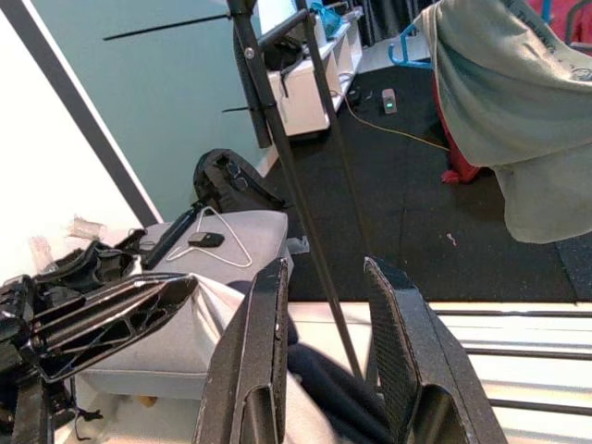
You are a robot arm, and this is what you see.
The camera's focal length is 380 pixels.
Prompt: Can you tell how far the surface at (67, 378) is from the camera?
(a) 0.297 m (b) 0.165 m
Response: b

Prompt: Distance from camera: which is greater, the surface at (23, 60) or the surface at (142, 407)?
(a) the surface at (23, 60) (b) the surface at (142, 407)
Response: b

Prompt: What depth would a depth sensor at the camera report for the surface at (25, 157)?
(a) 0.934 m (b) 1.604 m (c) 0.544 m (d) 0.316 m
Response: a

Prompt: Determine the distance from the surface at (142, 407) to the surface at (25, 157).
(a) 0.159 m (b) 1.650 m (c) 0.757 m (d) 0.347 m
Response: c

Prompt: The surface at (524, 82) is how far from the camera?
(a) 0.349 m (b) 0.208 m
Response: a

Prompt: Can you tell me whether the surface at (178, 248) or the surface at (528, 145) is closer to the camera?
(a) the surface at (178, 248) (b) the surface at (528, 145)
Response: b

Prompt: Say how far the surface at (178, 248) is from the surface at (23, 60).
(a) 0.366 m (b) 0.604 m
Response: b

